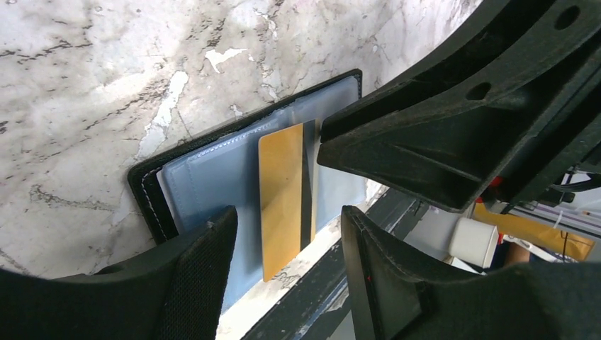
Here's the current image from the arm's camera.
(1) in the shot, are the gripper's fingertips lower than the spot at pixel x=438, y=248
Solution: No.
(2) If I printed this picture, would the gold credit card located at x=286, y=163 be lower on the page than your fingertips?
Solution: No.
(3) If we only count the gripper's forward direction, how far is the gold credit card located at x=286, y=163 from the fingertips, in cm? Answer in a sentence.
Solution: The gold credit card located at x=286, y=163 lies ahead of the gripper tips, along the gripper axis, by 2.8 centimeters.
